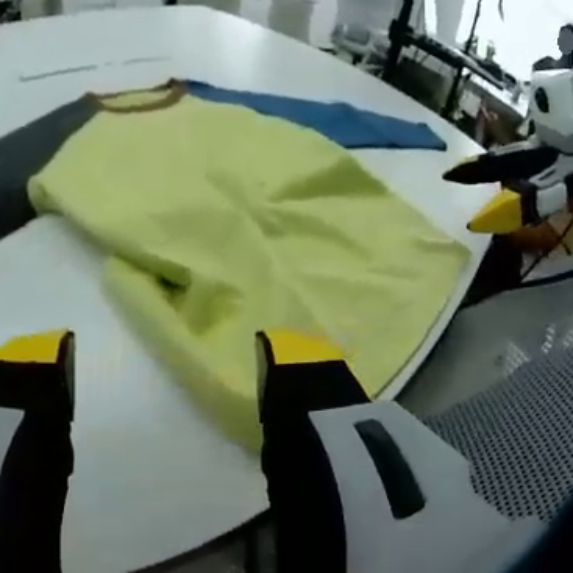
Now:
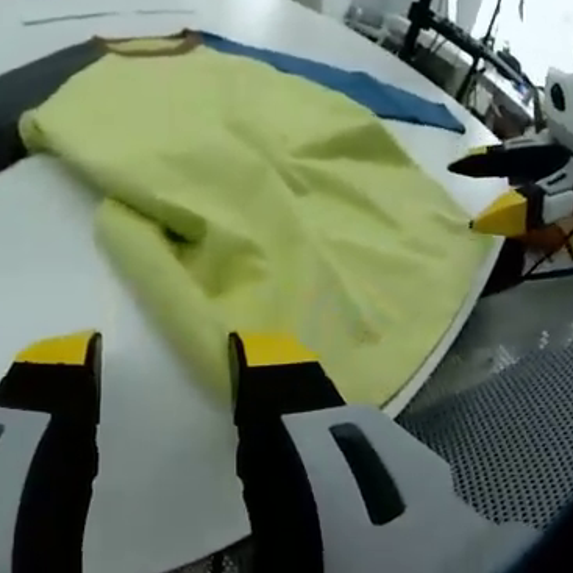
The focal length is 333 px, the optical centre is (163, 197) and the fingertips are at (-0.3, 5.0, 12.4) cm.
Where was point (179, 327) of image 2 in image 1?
[174, 367]
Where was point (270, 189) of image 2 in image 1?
[245, 236]
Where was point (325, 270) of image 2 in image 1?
[296, 304]
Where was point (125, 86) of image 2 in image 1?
[119, 144]
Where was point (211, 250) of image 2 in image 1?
[196, 295]
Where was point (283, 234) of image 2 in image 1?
[258, 276]
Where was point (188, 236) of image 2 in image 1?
[178, 283]
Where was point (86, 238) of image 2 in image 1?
[95, 292]
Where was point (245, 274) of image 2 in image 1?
[225, 311]
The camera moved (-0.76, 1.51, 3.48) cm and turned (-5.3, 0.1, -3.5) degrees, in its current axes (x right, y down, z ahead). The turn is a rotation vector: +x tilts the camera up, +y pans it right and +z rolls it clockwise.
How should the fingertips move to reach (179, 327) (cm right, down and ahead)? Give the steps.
Same point in image 1: (174, 367)
Lens distortion: too large to triangulate
Depth by eye ≈ 14.2 cm
Right of the camera ≈ 0.7 cm
Down from the camera ≈ 5.9 cm
Offset = (right, down, depth) - fingertips = (0.7, 5.9, 14.2) - (-0.3, 5.0, 12.4) = (1.0, 0.9, 1.8) cm
Is that point where the fingertips would close? no
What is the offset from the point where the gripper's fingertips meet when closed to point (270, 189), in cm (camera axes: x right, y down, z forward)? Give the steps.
Same point in image 1: (245, 236)
Lens distortion: too large to triangulate
Depth by eye ≈ 20.6 cm
Right of the camera ≈ 6.9 cm
Down from the camera ≈ -0.5 cm
Offset = (right, down, depth) - fingertips = (6.9, -0.5, 20.6) - (-0.3, 5.0, 12.4) = (7.2, -5.5, 8.2) cm
Is that point where the fingertips would close? no
